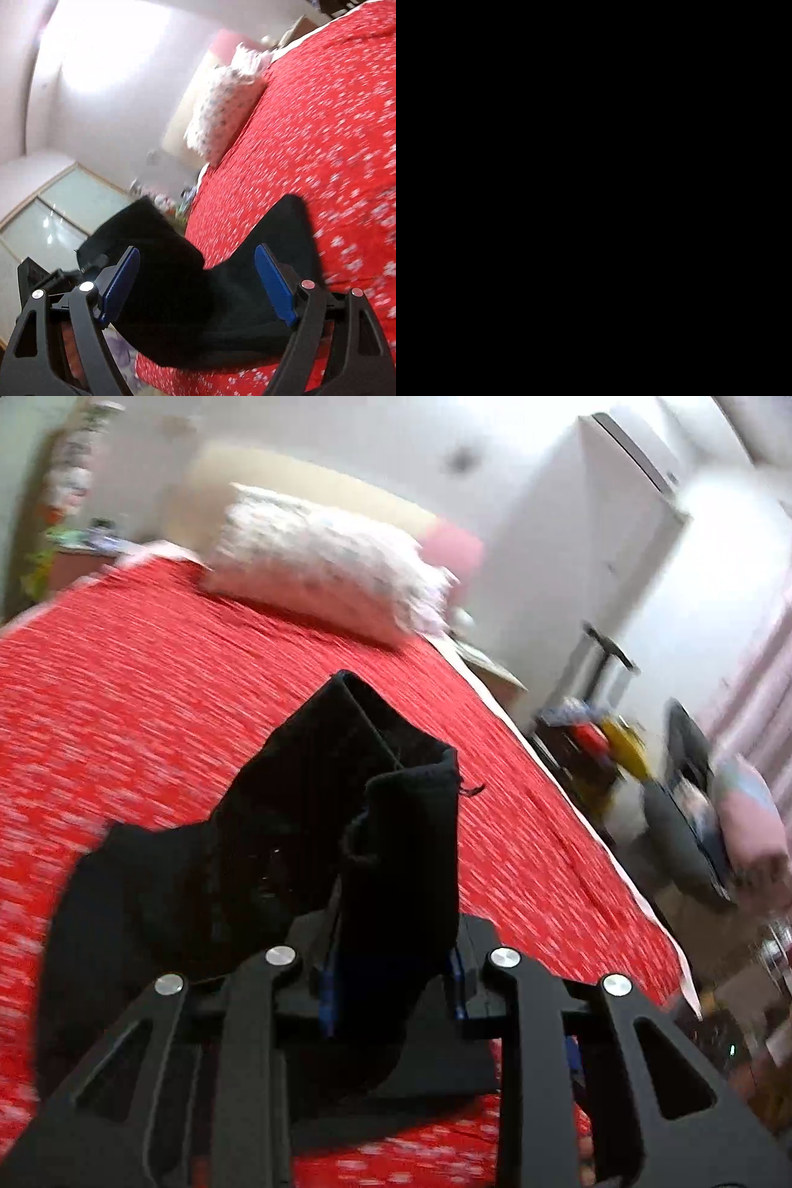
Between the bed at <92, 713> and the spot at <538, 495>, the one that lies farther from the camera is the spot at <538, 495>.
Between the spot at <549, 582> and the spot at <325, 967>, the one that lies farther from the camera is the spot at <549, 582>.
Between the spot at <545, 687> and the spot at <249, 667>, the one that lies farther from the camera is the spot at <545, 687>.
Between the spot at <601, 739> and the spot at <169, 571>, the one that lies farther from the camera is the spot at <601, 739>.
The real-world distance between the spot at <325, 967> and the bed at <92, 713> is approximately 510 mm.
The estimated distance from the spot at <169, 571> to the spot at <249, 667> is 720 mm.
